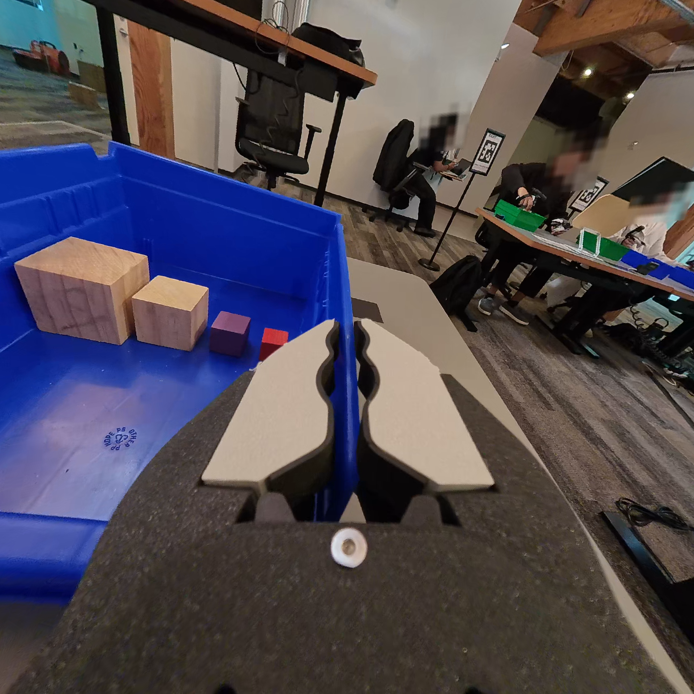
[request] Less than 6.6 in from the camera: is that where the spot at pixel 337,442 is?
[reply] Yes
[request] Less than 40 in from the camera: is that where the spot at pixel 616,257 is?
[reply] No
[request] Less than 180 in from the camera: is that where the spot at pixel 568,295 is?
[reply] Yes
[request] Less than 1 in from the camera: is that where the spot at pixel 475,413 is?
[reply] No
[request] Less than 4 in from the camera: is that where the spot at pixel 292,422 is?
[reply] Yes
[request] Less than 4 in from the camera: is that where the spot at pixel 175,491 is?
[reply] Yes
